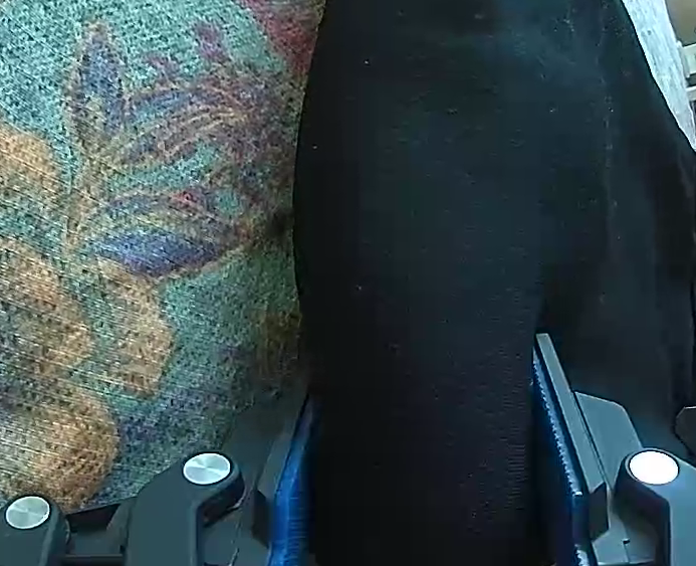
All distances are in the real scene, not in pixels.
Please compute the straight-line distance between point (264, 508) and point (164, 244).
Best guess: 4.6 cm.

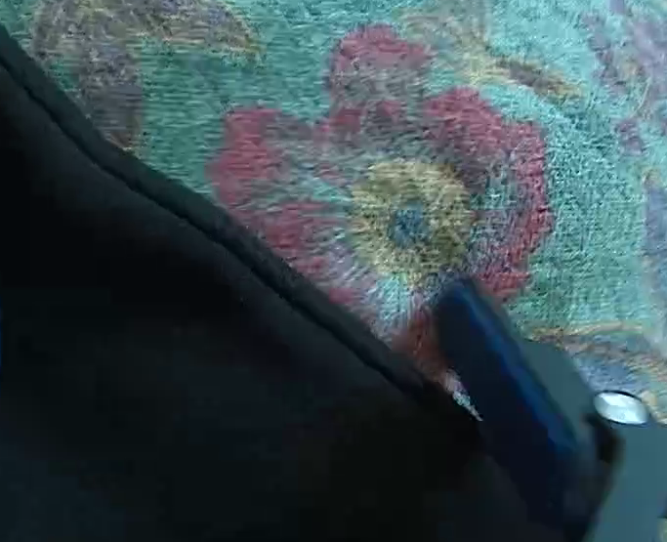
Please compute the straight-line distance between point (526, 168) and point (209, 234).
Best guess: 7.8 cm.

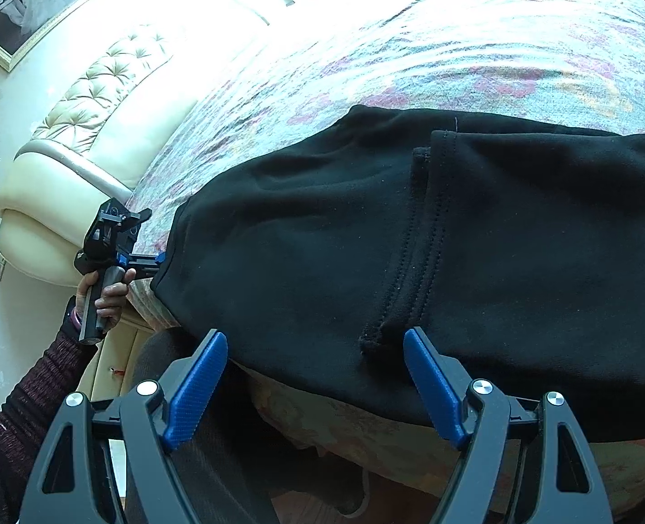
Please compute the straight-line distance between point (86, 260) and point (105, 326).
Best guess: 8.2 cm.

